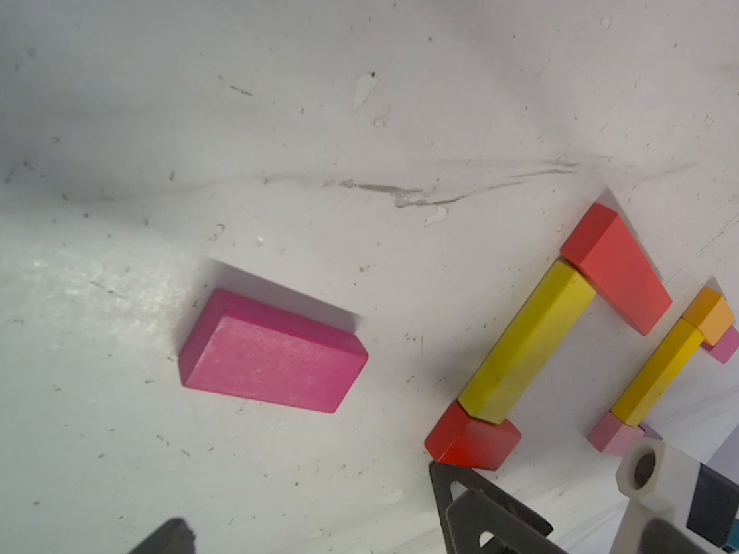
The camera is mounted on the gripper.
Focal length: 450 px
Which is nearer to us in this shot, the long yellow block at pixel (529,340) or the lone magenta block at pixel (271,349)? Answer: the lone magenta block
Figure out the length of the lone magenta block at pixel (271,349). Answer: 2.4 inches
